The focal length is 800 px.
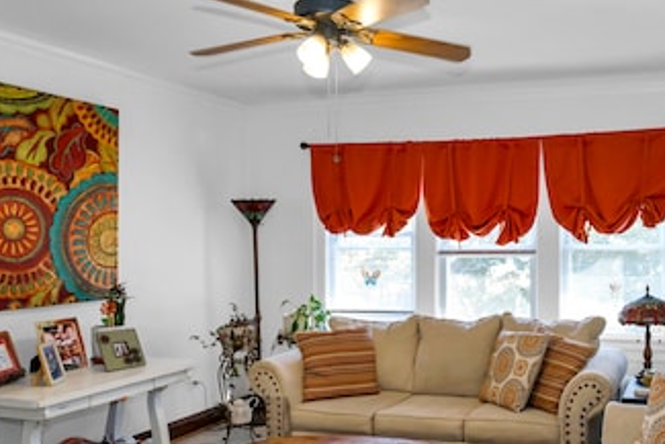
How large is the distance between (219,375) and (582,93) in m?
3.52

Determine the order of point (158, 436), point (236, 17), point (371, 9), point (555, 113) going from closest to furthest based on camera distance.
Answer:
point (371, 9)
point (236, 17)
point (158, 436)
point (555, 113)

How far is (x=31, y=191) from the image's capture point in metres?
4.81

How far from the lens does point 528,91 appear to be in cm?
584

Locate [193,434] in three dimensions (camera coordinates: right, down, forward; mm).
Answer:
(-982, 1530, 6012)

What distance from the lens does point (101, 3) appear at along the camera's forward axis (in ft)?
13.2

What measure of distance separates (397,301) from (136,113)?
2444mm

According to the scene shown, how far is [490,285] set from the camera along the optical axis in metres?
6.08

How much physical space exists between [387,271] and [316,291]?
2.03ft

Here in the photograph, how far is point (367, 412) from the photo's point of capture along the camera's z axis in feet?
15.5

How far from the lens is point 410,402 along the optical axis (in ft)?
16.0

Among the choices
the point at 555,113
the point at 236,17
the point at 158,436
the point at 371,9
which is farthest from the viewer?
the point at 555,113

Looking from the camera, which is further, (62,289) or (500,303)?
(500,303)

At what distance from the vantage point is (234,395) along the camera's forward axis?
665 cm

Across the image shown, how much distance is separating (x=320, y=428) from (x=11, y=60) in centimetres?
275

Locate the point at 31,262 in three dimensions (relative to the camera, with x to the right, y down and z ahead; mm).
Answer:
(-1690, 226, 4809)

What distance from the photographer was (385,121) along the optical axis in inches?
250

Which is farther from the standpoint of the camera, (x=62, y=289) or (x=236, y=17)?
(x=62, y=289)

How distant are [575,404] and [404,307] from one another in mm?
2372

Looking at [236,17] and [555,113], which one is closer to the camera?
[236,17]

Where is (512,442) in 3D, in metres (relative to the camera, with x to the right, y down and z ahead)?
(0.99, 1.21, 4.33)

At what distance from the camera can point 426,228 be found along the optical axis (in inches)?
248

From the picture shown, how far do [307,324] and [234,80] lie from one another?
1.88m
